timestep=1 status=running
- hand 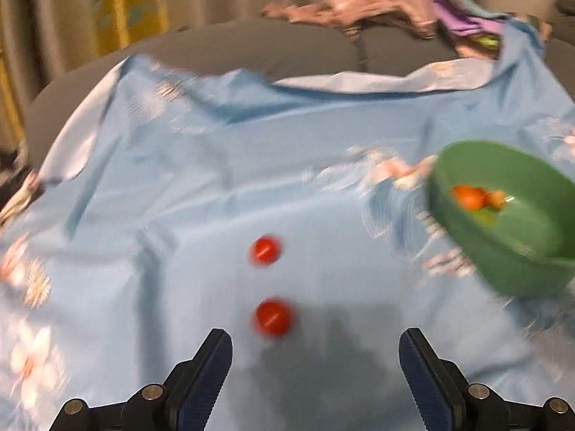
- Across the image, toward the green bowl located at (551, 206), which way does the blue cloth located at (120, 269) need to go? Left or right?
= right
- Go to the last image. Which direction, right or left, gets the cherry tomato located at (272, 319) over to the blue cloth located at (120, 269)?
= left
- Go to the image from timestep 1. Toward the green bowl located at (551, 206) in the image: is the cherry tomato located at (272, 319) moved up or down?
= up
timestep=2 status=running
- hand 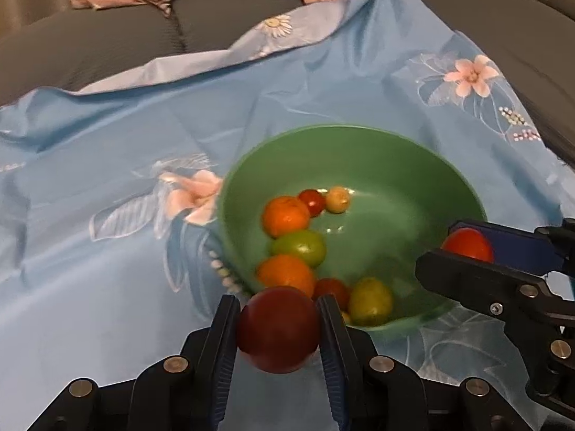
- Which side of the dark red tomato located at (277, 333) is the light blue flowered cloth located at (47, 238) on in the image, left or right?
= left
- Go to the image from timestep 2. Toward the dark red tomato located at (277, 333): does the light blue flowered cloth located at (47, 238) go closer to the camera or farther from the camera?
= closer
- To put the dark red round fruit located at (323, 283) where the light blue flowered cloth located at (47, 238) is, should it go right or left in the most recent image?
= left
